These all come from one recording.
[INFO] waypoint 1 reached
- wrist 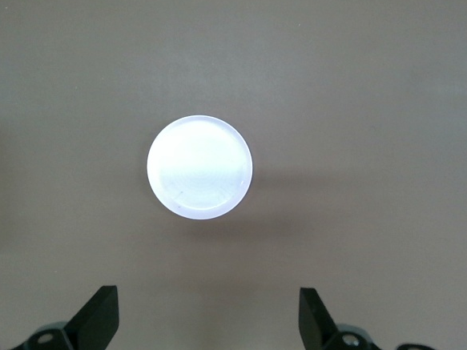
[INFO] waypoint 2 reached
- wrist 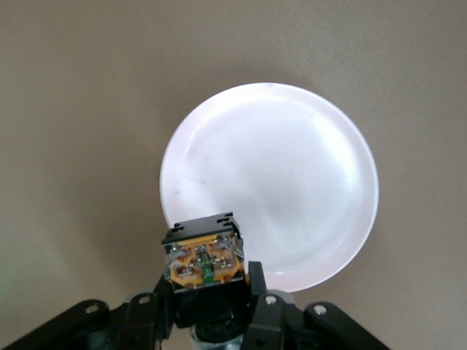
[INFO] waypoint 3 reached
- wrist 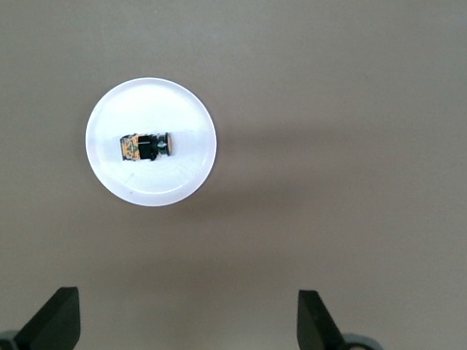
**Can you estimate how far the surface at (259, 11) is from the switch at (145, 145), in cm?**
About 24.4 centimeters.

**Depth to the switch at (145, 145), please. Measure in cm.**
About 51.4 centimeters.

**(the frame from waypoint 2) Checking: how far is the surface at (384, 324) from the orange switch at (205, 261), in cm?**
About 22.0 centimeters.

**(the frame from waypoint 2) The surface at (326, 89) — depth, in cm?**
About 22.9 centimeters.

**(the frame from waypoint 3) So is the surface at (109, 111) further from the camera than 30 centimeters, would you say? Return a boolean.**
True

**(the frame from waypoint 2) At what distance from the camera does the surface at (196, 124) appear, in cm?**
About 24.9 centimeters.

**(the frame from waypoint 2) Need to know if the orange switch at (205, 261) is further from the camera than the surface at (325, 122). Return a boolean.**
False

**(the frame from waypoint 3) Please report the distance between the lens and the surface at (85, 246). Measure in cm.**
About 57.5 centimeters.

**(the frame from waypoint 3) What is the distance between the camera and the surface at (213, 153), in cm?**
About 53.9 centimeters.

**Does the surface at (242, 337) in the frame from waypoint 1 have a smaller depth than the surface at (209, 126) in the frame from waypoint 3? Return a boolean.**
False

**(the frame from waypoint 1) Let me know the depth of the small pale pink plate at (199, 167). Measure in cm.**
About 55.9 centimeters.

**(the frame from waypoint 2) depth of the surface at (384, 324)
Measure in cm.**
About 25.7 centimeters.

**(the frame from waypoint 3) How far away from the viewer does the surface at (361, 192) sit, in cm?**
About 58.3 centimeters.

